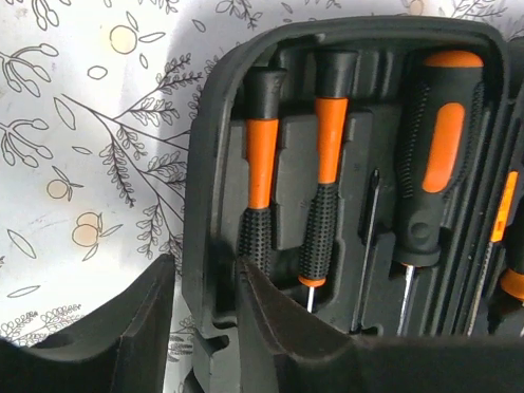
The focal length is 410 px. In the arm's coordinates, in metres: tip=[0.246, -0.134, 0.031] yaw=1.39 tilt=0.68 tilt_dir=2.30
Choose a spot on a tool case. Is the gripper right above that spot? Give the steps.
Tool case: pixel (457, 299)
Where the gripper would land: (202, 263)
Error right in the picture ≈ 0.142 m
Error up in the picture ≈ -0.049 m
Picture right, in the arm's axes = (cos(yaw), sin(yaw)) = (cos(1.39), sin(1.39)) = (0.180, 0.984)
Picture up, in the arm's axes = (-sin(yaw), cos(yaw)) = (-0.984, 0.180)
Move = error right * picture right + error up * picture up = 0.142 * (0.180, 0.984) + (-0.049) * (-0.984, 0.180) = (0.074, 0.131) m
Goal = tip + move = (0.246, -0.134) + (0.074, 0.131) = (0.320, -0.003) m
Distance to move = sqrt(0.074^2 + 0.131^2) = 0.150 m
Lined up (within 0.02 m)? 0.150 >= 0.02, so no
